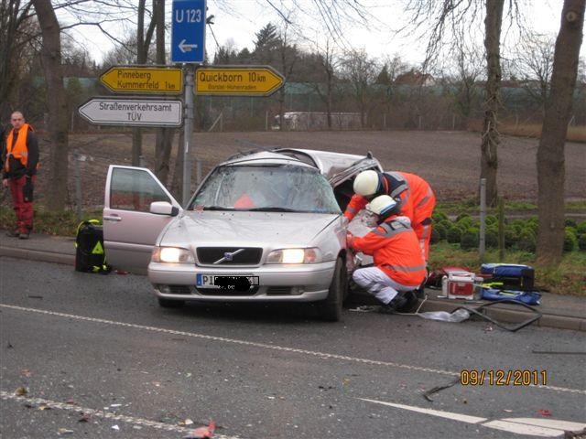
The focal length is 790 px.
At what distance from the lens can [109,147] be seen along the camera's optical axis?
118 ft

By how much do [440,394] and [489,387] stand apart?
507 millimetres

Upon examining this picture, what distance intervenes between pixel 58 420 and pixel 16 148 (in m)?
8.45

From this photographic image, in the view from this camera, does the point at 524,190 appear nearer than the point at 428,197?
No

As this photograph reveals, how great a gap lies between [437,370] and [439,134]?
50.4m

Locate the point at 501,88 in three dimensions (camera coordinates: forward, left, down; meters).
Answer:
(19.30, -5.09, -3.21)

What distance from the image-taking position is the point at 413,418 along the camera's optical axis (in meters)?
4.97

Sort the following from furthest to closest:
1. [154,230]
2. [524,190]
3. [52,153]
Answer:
[524,190], [52,153], [154,230]

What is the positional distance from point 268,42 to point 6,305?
35466 millimetres

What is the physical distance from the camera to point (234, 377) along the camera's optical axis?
5734mm

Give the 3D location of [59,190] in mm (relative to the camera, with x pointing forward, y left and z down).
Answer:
(14930, 4405, -545)

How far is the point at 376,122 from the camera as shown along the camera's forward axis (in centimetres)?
5794

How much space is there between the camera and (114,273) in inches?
428

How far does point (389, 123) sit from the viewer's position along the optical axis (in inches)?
2295

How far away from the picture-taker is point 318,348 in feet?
22.1

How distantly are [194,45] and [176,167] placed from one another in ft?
21.4

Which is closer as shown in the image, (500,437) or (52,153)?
(500,437)

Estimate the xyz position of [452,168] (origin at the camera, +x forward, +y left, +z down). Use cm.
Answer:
(3572, -723, -230)

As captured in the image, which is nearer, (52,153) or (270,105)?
(52,153)

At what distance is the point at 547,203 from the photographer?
11.2 meters

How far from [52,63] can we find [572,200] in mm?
17610

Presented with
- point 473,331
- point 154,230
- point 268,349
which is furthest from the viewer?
point 154,230

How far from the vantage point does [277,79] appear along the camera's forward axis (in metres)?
10.9
